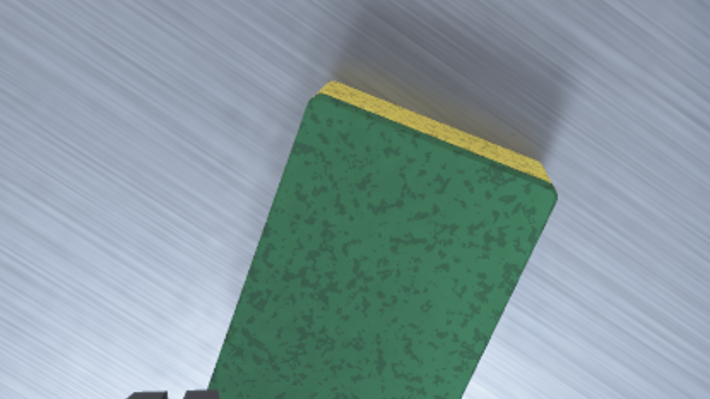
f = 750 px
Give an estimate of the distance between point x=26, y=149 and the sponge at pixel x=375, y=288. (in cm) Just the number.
12.7

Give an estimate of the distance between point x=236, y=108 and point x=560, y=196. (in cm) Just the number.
10.7

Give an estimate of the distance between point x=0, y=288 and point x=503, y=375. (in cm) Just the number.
18.0

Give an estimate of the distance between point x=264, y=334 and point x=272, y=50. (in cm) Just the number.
8.7

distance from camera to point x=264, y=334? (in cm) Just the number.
22.7

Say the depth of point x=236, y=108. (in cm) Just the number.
24.1

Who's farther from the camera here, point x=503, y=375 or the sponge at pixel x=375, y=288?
point x=503, y=375

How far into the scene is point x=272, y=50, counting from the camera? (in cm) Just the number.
23.4

